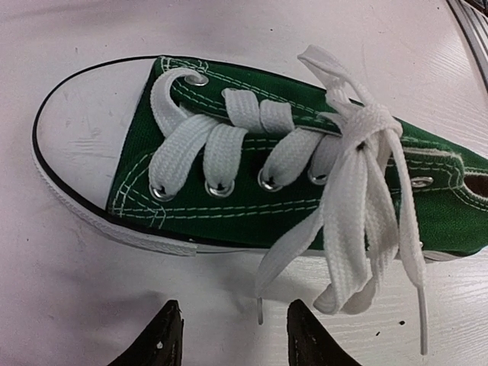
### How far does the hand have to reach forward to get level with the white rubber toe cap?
2.5 cm in the pointing direction.

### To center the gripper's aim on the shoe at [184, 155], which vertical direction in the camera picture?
In the picture, up.

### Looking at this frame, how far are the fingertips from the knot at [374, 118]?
Close to 8.3 cm.

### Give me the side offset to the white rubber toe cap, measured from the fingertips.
For the white rubber toe cap: 5.8 cm left.

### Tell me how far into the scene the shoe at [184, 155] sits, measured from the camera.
That's 7.6 cm.

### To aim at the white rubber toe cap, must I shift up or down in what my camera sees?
Move up in the image.

